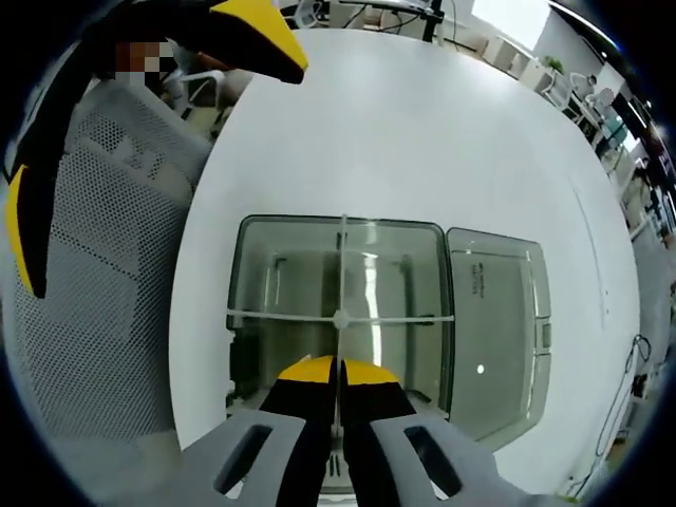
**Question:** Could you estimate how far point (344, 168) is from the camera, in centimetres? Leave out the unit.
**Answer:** 18.3

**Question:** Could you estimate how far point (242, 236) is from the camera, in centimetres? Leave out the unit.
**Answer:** 11.2

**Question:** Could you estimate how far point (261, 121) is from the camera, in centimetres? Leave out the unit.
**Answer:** 20.2

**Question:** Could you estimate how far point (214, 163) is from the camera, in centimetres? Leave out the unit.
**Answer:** 18.4

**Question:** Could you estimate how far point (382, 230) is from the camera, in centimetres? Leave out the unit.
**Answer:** 12.3

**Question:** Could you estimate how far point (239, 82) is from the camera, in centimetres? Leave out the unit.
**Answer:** 64.4

